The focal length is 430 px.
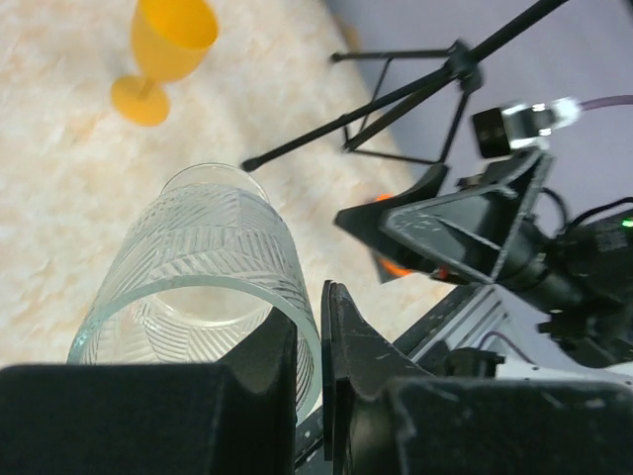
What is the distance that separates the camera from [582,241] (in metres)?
0.32

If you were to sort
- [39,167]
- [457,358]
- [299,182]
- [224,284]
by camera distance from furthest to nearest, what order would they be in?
[299,182] > [457,358] > [39,167] > [224,284]

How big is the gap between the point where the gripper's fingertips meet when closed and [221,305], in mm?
44

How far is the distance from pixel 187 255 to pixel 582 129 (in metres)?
0.75

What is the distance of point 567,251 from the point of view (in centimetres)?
32.5

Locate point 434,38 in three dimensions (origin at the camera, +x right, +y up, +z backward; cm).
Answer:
(22.1, 37.4, -79.8)

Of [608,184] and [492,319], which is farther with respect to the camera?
[492,319]

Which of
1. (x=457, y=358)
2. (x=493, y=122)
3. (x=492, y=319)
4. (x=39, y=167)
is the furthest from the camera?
(x=492, y=319)

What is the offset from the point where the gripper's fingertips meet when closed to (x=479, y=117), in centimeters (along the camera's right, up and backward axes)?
(13.7, 12.1, -21.0)

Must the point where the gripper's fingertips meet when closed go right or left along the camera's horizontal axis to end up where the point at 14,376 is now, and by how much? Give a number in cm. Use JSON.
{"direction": "left", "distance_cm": 2.4}

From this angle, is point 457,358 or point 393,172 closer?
point 457,358

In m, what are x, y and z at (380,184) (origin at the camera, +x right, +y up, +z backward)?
(0.117, 0.097, -0.787)

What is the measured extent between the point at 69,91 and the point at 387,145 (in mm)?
542

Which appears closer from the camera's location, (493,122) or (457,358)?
(493,122)

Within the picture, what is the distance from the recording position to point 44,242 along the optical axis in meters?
0.45

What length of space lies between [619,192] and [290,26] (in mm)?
624

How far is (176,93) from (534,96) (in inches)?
22.64

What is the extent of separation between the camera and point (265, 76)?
0.70 metres

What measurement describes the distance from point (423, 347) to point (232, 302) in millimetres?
613

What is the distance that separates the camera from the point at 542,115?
1.093ft

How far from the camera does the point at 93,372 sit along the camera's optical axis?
35 millimetres

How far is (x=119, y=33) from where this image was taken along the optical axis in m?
0.57

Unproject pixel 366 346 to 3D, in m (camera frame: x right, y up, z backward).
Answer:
(0.010, -0.023, -0.090)

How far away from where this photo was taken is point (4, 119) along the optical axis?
46.2cm

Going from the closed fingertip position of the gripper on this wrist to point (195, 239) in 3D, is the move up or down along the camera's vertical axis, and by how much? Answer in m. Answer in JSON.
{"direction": "up", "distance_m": 0.019}

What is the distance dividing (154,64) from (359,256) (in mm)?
410

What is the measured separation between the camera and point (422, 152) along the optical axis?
89.1 centimetres
